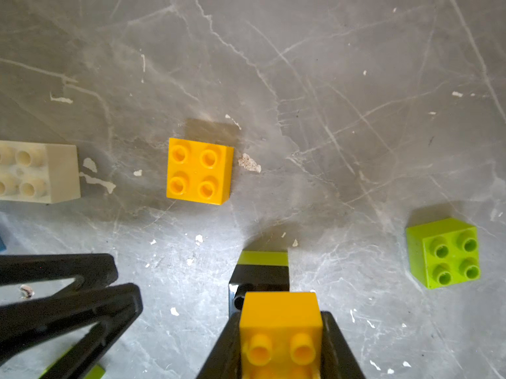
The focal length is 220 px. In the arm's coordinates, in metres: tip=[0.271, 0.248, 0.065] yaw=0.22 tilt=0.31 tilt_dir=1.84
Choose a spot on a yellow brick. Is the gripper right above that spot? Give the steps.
Yellow brick: pixel (199, 162)
Going straight down, the gripper lands at: (279, 324)
Gap right in the image ≈ -0.046 m
Gap up in the image ≈ 0.064 m
Image right, in the arm's axes = (cos(yaw), sin(yaw)) = (cos(0.22), sin(0.22)) = (0.976, 0.218)
Image up, in the arm's axes = (-sin(yaw), cos(yaw)) = (-0.218, 0.976)
Move = gap right · image right + gap up · image up = -0.046 · (0.976, 0.218) + 0.064 · (-0.218, 0.976) = (-0.059, 0.052) m
Goal = tip + move = (0.271, 0.248) + (-0.059, 0.052) = (0.212, 0.300) m
Length of the move = √((-0.059)² + 0.052²) = 0.079 m
Lined up (within 0.02 m)? 0.079 ≥ 0.02, so no
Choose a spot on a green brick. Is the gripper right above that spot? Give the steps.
Green brick: pixel (442, 242)
Going straight down, the gripper lands at: (279, 324)
Gap right in the image ≈ 0.092 m
Gap up in the image ≈ 0.022 m
Image right, in the arm's axes = (cos(yaw), sin(yaw)) = (cos(0.22), sin(0.22)) = (0.976, 0.218)
Image up, in the arm's axes = (-sin(yaw), cos(yaw)) = (-0.218, 0.976)
Move = gap right · image right + gap up · image up = 0.092 · (0.976, 0.218) + 0.022 · (-0.218, 0.976) = (0.085, 0.042) m
Goal = tip + move = (0.271, 0.248) + (0.085, 0.042) = (0.356, 0.290) m
Length of the move = √(0.085² + 0.042²) = 0.095 m
Lined up (within 0.02 m)? 0.095 ≥ 0.02, so no
